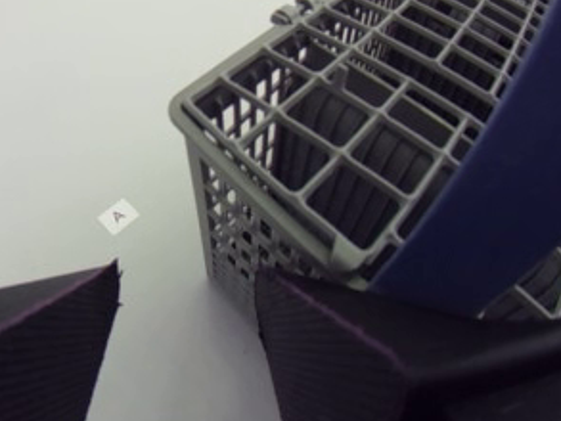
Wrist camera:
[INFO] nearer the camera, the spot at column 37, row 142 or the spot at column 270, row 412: The spot at column 270, row 412.
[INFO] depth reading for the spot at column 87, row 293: 82 mm.
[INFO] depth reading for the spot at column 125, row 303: 194 mm.
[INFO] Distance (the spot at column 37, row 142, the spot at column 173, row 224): 106 mm.
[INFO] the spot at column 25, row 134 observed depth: 235 mm.
